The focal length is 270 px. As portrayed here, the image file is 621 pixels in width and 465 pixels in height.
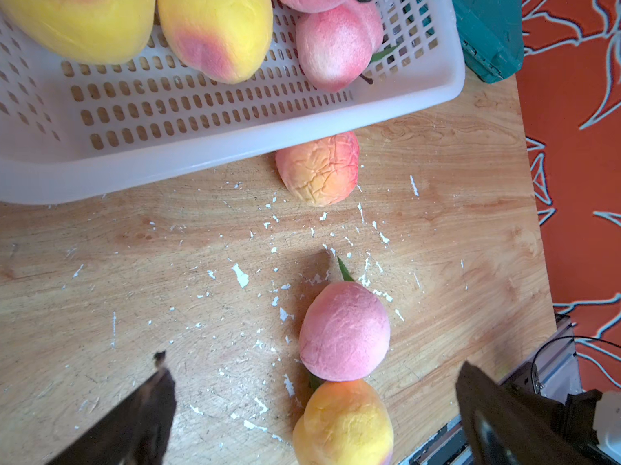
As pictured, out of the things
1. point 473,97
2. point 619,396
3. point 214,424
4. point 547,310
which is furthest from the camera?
point 547,310

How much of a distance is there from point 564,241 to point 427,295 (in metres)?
0.468

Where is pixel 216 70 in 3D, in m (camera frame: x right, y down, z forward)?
(-0.068, -0.110, 0.195)

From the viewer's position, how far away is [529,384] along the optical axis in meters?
0.480

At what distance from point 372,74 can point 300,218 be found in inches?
7.09

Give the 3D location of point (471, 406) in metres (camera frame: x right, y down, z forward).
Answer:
(0.049, 0.050, 0.086)

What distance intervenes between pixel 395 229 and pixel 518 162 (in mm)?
384

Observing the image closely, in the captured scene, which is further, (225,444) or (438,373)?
(438,373)

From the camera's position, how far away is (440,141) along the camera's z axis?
40.9cm

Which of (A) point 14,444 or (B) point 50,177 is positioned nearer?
(B) point 50,177

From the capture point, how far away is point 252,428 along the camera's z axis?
232 millimetres

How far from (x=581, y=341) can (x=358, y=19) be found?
2.509 ft

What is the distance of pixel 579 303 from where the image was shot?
23.55 inches

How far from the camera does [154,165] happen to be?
11.6 cm

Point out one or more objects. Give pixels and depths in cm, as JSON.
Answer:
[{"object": "worktop", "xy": [58, 286], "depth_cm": 17.4}]

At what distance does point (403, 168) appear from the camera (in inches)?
14.15

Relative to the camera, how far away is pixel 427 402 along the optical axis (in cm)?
34.8

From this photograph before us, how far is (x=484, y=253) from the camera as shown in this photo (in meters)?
0.448
